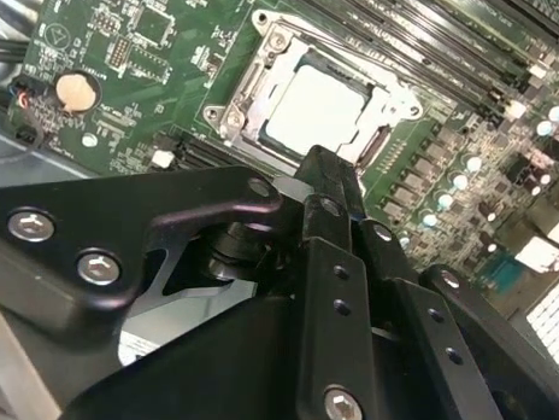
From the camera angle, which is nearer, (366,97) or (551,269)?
(366,97)

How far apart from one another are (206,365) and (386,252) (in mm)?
62

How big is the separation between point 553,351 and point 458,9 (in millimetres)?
186

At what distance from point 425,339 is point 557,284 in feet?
0.750

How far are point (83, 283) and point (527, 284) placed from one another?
283 mm

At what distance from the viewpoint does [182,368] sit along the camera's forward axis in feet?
0.222

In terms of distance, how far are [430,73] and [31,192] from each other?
0.219 meters

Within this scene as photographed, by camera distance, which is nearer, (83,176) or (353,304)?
(353,304)

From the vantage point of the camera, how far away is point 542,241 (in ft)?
0.866

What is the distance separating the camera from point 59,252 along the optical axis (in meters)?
0.071

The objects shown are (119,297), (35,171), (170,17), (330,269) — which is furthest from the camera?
(35,171)

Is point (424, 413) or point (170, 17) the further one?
point (170, 17)

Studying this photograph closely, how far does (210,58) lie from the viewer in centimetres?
24.7

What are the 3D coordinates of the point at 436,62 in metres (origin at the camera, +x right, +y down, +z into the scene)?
(0.082, -0.077, 0.244)

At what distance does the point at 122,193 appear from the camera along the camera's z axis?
0.291ft

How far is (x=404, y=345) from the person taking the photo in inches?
3.50

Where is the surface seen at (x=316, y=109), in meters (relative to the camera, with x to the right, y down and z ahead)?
(0.019, -0.053, 0.250)

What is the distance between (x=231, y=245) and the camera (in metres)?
0.109

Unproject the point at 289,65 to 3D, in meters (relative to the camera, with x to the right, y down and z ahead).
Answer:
(0.005, -0.073, 0.241)

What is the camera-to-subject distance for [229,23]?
0.238 metres

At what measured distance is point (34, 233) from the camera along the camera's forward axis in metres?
0.072

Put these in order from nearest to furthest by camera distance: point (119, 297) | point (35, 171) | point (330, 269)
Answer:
point (119, 297)
point (330, 269)
point (35, 171)
